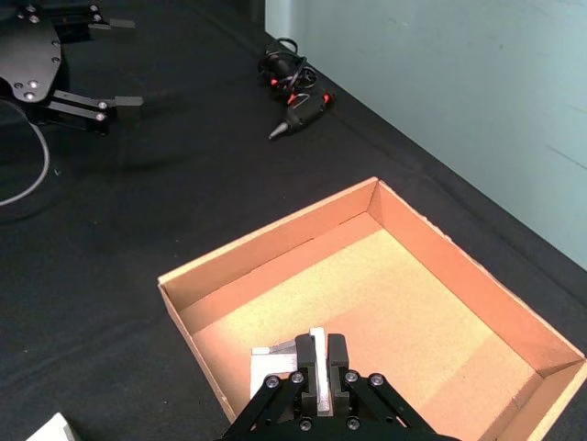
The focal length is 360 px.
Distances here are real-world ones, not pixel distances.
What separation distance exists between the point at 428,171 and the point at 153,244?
0.295 metres

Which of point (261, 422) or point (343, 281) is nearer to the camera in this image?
point (261, 422)

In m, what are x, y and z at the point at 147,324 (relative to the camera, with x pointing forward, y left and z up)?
(0.249, 0.101, -0.072)

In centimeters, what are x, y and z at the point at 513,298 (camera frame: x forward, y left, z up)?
(25.6, -15.8, -5.5)

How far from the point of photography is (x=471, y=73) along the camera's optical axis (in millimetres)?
619

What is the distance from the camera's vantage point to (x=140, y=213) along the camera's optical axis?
314 mm

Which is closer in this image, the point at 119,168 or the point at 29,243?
the point at 29,243

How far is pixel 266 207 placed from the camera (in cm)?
33.8

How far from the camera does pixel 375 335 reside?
263 millimetres

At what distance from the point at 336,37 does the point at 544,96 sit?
48.8cm

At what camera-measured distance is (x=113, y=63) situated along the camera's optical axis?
1.552 ft

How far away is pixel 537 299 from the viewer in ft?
1.000

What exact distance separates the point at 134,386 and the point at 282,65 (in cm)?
37.9

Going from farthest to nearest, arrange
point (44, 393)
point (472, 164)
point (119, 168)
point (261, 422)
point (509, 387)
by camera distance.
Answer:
1. point (472, 164)
2. point (119, 168)
3. point (509, 387)
4. point (44, 393)
5. point (261, 422)

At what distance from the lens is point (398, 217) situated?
1.035 feet

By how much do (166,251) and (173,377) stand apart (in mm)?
101

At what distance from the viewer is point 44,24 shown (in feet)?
0.837

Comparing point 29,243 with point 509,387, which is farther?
point 29,243

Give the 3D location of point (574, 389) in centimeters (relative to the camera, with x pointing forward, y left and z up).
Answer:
(21.5, -16.9, -10.1)

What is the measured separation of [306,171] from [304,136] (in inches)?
2.36

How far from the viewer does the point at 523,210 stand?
63.5 cm

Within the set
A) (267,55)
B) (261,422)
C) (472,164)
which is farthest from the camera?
(472,164)

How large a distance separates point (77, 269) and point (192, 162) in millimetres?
148
